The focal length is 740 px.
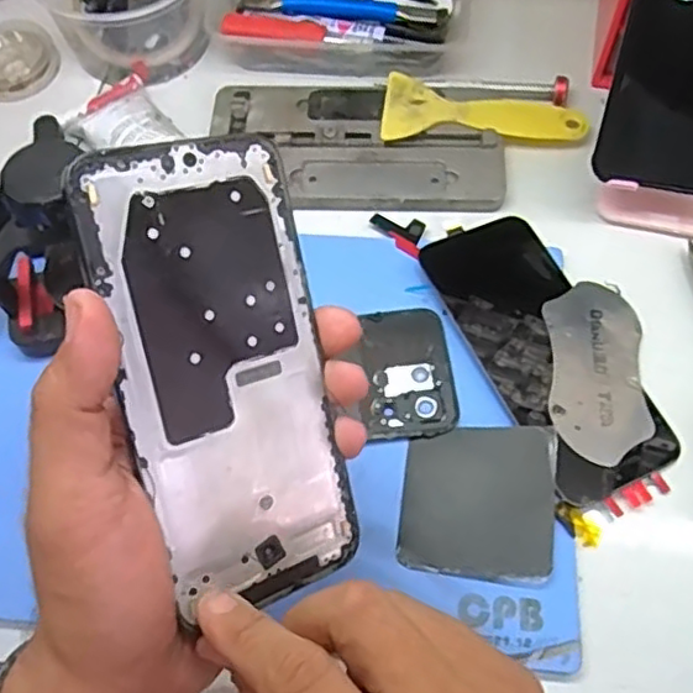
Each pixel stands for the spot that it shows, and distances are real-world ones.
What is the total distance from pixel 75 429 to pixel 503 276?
256 millimetres

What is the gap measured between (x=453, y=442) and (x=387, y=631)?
0.510ft

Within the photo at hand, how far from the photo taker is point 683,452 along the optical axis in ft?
1.196

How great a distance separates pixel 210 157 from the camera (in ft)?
0.799

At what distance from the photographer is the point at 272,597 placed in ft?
0.862

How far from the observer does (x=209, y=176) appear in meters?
0.244

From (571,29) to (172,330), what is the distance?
38.9cm

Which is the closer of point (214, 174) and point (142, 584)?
point (142, 584)

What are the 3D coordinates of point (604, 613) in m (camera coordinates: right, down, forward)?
(0.118, 0.122, 0.337)

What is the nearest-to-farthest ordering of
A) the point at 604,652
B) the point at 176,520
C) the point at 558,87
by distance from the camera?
the point at 176,520
the point at 604,652
the point at 558,87

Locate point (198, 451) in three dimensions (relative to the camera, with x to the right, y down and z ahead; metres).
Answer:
(-0.049, 0.035, 0.245)

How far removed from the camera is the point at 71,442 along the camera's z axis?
0.213 meters

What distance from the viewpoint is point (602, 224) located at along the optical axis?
42.4 cm

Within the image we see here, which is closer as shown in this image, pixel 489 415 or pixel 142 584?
pixel 142 584

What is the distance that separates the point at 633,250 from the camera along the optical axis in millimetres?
413

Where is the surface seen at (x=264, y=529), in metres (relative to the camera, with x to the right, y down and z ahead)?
(-0.029, 0.064, 0.260)

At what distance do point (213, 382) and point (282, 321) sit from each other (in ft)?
0.108

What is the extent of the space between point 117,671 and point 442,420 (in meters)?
0.196

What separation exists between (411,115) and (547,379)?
0.189m

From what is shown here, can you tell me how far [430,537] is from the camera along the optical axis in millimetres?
345

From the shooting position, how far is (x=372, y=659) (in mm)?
217

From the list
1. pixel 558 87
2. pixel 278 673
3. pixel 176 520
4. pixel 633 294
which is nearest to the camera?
pixel 278 673

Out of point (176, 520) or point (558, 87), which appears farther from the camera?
point (558, 87)
